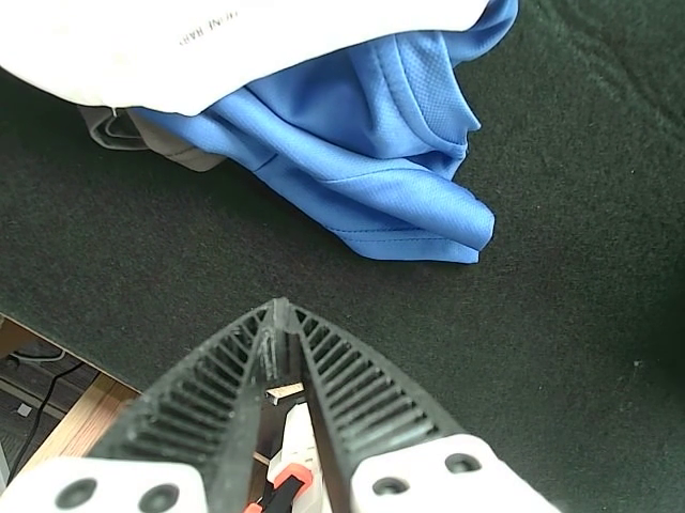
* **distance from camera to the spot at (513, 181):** 23.8 cm
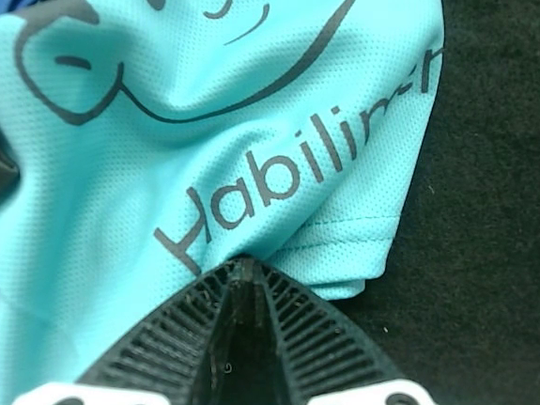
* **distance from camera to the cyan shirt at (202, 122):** 12.9 cm
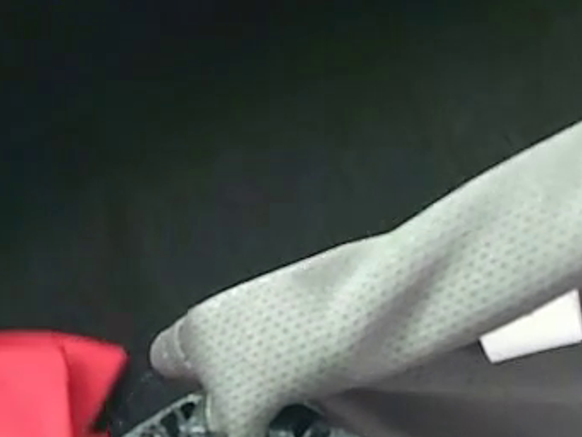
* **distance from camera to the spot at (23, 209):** 35.0 cm
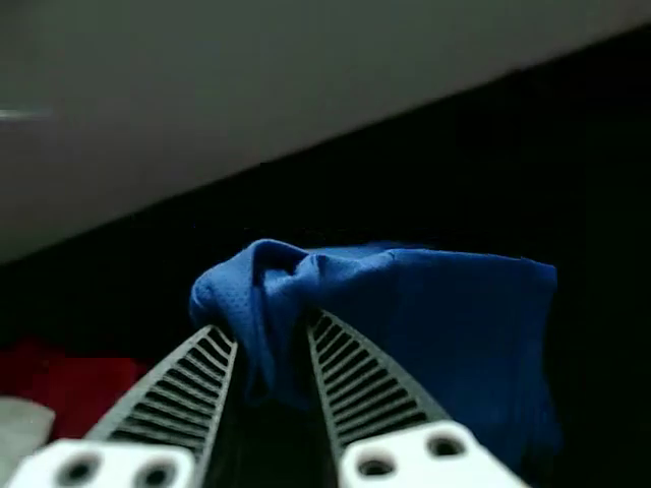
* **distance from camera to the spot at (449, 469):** 7.3 cm
